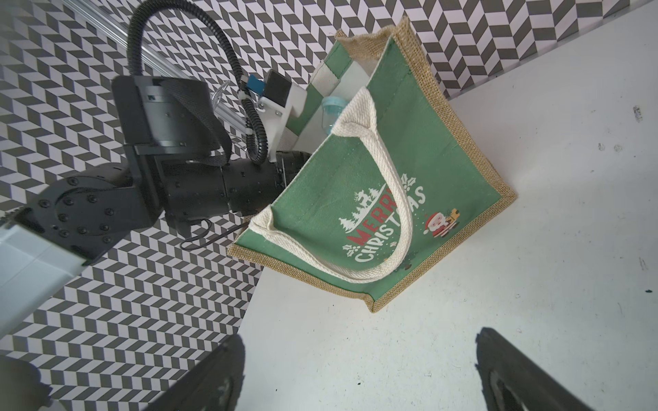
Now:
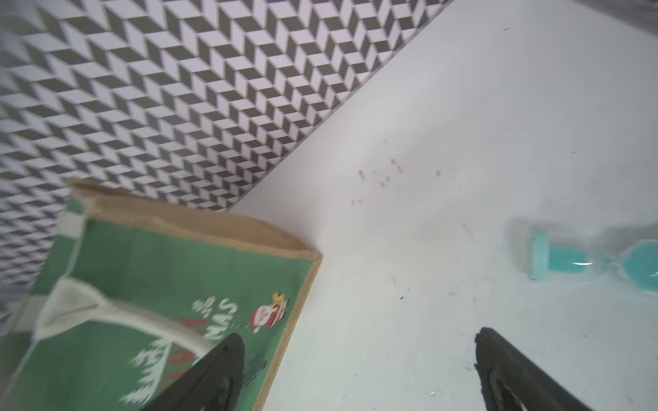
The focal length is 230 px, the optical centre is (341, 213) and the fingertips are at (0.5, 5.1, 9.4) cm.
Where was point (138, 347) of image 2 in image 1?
[362, 186]
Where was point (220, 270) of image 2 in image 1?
[433, 156]
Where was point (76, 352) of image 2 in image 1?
[338, 160]
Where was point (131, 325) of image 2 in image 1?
[376, 160]
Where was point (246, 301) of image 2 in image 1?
[433, 200]
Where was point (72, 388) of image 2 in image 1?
[325, 188]
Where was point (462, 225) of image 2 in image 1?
out of view
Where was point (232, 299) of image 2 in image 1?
[424, 190]
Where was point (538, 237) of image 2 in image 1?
out of view
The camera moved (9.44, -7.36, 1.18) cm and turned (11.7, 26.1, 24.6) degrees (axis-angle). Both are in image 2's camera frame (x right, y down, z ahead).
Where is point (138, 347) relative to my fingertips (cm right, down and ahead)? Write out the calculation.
In image 1: (362, 186)
Lens distortion: small
Without the rotation = (362, 186) rotated by (-11.7, -26.1, -24.6) degrees = (253, 249)
Parallax in x = 253 - 138 = 115 px
Pixels from centre = 253 - 341 = -88 px
Depth = (focal length · move right - pixels from centre · move ahead) / parallax = (230 · 9.44 - (-88) · 1.18) / 115 = (2171.2 - (-103.84)) / 115 = 2275.04 / 115 = 19.8 cm
Right of the camera ≈ -17.7 cm
Down from the camera ≈ 10.9 cm
From the fingertips = (right, down, depth) - fingertips = (-17.7, 10.9, 19.8) - (0.5, 5.1, 9.4) = (-18.2, 5.8, 10.4) cm
Between the fingers? no
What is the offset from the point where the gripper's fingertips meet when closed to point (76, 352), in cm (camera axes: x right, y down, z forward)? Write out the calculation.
In image 1: (338, 160)
Lens distortion: small
Without the rotation = (338, 160) rotated by (-11.7, -26.1, -24.6) degrees = (214, 234)
Parallax in x = 214 - 76 = 138 px
Pixels from centre = 214 - 341 = -127 px
Depth = (focal length · move right - pixels from centre · move ahead) / parallax = (230 · 9.44 - (-127) · 1.18) / 138 = (2171.2 - (-149.86)) / 138 = 2321.06 / 138 = 16.8 cm
Right of the camera ≈ -19.5 cm
Down from the camera ≈ 9.5 cm
From the fingertips = (right, down, depth) - fingertips = (-19.5, 9.5, 16.8) - (0.5, 5.1, 9.4) = (-20.0, 4.4, 7.4) cm
Between the fingers? no
